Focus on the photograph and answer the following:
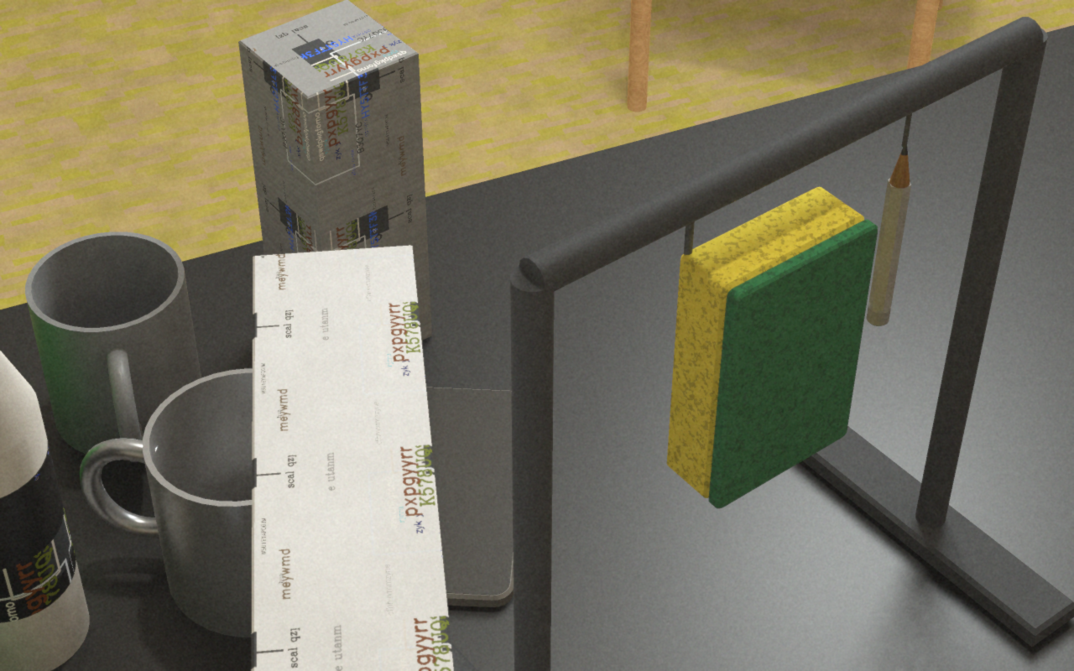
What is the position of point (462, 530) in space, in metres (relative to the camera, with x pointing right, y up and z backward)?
(-0.036, -0.095, -0.914)

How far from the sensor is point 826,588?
0.898 m

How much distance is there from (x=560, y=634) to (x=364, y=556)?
0.356 meters

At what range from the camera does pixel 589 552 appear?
36.02 inches

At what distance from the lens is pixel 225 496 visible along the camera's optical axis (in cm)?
92.8

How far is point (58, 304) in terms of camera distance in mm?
967

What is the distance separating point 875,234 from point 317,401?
0.736 ft

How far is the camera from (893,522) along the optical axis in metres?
0.917

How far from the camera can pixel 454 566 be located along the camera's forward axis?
0.897 meters

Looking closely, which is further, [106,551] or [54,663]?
[106,551]

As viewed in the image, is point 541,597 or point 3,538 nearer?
point 541,597

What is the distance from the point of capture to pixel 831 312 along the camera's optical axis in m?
0.695

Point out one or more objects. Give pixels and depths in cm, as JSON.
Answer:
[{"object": "mug", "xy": [116, 356], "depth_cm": 90.6}, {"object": "box", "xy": [337, 138], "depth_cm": 90.9}]

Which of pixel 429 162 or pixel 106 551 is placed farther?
pixel 429 162

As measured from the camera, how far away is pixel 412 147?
3.098ft

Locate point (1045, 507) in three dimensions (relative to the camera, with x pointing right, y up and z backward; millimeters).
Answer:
(254, -86, -938)

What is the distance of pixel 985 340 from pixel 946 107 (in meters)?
0.225

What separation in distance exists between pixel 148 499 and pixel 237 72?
1873 mm
